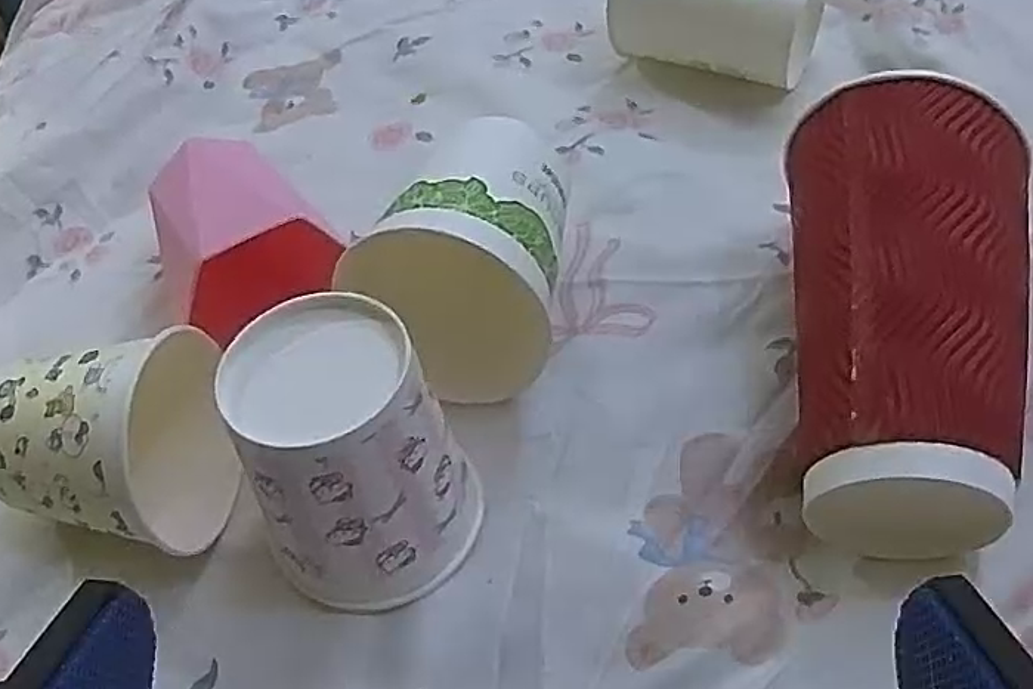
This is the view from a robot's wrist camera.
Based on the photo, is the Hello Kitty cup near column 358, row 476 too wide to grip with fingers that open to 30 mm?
yes
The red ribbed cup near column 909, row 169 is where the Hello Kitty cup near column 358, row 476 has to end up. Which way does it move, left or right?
right
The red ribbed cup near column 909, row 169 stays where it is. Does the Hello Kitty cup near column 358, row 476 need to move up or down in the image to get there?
up
